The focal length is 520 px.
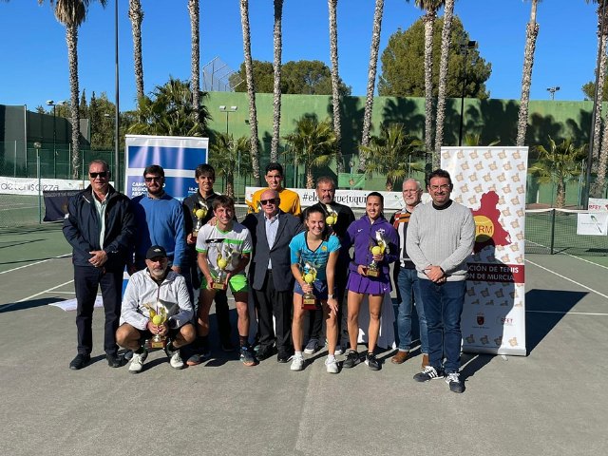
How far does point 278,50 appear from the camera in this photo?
88.3 ft

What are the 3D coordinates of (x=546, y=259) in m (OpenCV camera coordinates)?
(6.01, 0.79, 12.91)

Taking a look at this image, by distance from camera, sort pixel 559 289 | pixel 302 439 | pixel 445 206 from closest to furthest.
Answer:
pixel 302 439
pixel 445 206
pixel 559 289

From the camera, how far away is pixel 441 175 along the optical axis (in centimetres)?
476

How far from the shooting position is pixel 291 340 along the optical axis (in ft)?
18.7

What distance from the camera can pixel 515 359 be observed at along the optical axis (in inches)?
221

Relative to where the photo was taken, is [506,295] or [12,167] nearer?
[506,295]

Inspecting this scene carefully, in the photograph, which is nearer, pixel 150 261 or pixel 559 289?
pixel 150 261

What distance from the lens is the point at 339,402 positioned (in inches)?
174

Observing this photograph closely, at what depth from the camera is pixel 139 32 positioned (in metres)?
25.7

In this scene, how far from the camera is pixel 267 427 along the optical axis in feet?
12.9

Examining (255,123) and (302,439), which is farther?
(255,123)

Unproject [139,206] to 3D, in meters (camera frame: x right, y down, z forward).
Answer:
(-1.65, -0.21, 5.23)

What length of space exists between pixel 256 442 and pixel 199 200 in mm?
2771

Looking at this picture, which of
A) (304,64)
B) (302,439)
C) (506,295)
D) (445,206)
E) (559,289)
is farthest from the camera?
(304,64)

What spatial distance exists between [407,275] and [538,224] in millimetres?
19120

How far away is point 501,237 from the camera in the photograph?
562cm

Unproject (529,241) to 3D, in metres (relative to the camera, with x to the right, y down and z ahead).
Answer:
(7.31, 0.45, 16.89)

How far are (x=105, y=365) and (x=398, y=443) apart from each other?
120 inches

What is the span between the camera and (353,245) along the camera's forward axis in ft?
17.9

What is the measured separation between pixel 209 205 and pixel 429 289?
244 cm

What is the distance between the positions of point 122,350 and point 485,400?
3738 millimetres

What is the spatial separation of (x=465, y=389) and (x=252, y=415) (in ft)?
6.52
